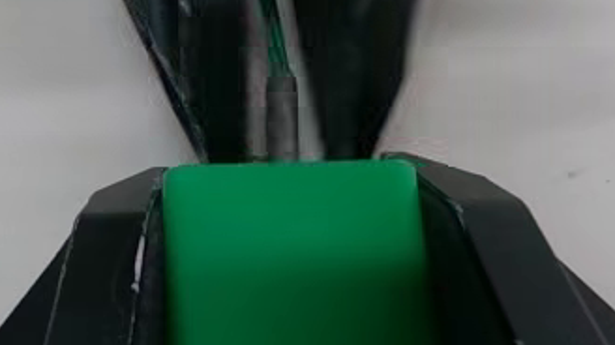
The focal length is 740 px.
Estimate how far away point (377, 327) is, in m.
0.07
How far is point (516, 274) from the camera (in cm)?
6.5
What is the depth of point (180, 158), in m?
0.10
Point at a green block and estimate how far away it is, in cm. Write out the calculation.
Pixel: (302, 334)
Opposite edges: (167, 303), (429, 298)
Size in pixels = √((429 − 167)² + (303 − 298)²) = 262 px
True size ≈ 2.6 cm
Depth = focal length × true size ÷ size in pixels = 740 × 2.6 ÷ 262 = 7.3 cm
